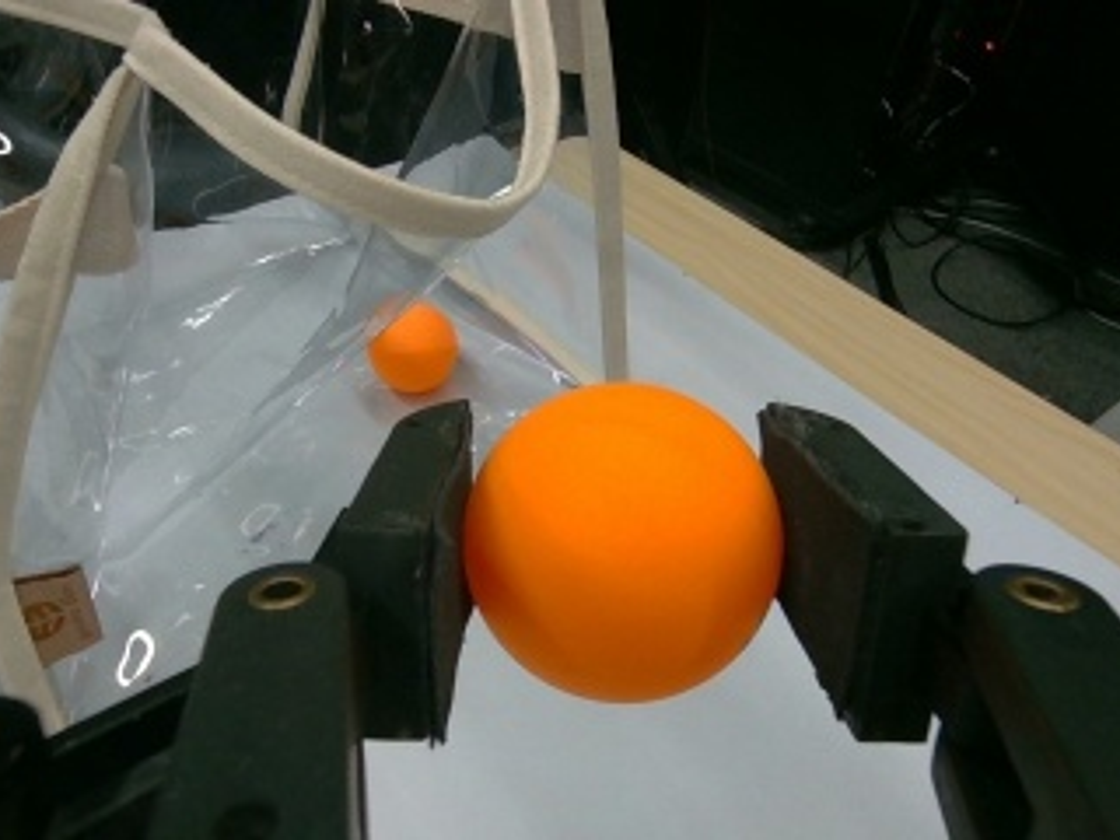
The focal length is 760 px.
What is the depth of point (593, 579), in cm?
8.2
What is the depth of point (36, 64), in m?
0.29
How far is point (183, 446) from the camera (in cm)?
32.5
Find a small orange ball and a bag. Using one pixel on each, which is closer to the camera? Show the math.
Small orange ball: at (414, 348), depth ≈ 32.9 cm
Bag: at (127, 253), depth ≈ 18.7 cm
Depths: 18.7 < 32.9
Answer: bag
